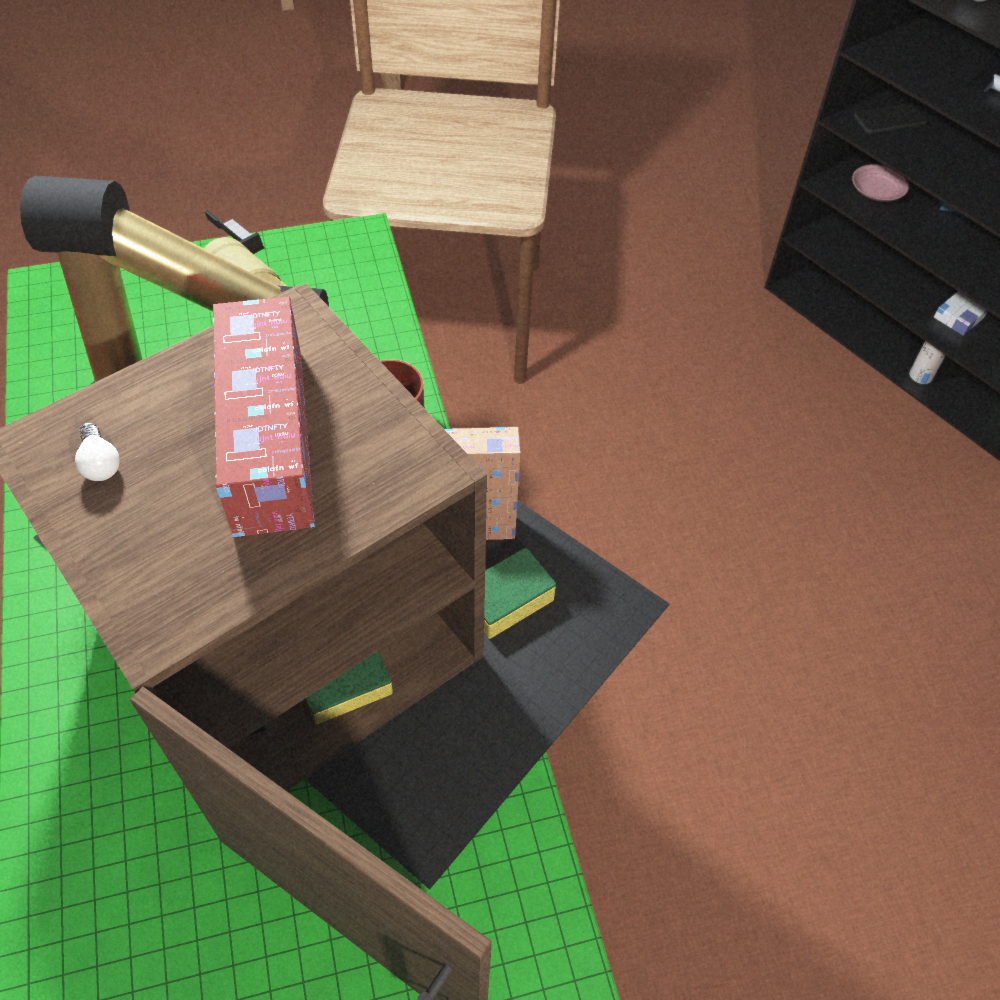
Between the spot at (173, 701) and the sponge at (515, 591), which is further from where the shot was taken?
the sponge at (515, 591)
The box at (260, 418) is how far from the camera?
0.86 m
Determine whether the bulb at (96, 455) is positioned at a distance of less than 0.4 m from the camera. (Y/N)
N
